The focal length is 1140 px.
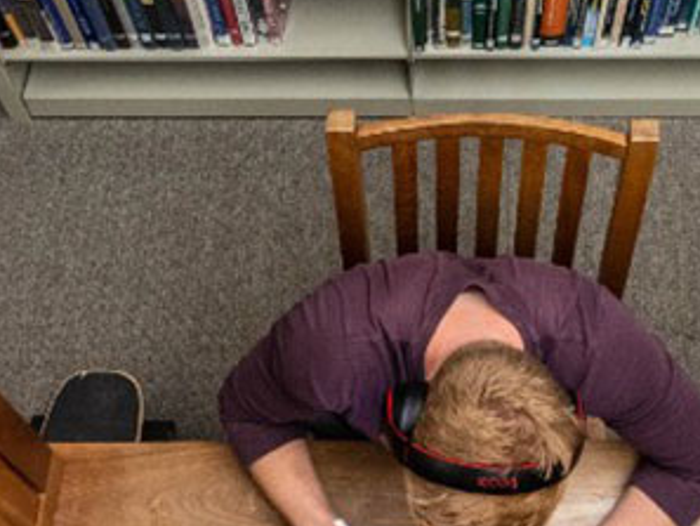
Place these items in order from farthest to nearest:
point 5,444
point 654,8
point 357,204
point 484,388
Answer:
point 654,8 > point 357,204 > point 5,444 > point 484,388

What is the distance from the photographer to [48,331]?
2364 mm

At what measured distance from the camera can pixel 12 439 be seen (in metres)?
1.26

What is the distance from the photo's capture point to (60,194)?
2532mm

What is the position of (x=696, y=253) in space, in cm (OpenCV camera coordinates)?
(72, -2, 231)

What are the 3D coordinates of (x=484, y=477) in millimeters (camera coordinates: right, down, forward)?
(123, 195, 1029)

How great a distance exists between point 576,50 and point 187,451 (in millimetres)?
1330

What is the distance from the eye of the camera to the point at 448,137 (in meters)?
1.43

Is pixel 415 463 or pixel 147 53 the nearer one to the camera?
pixel 415 463

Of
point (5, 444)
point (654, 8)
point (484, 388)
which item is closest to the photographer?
point (484, 388)

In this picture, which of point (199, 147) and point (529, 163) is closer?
point (529, 163)

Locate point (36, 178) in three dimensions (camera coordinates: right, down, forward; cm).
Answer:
(-66, -18, 256)

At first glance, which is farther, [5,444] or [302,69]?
[302,69]

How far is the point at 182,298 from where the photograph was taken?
2374 mm

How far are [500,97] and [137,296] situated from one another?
866 mm

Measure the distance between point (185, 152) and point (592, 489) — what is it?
152 centimetres

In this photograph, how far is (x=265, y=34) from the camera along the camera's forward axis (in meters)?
2.38

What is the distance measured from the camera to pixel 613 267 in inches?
62.0

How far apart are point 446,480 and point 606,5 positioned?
4.65 feet

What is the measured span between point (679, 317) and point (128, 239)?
1152 mm

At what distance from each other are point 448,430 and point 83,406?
105 centimetres

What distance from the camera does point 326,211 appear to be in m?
2.45

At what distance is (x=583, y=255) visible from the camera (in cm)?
233
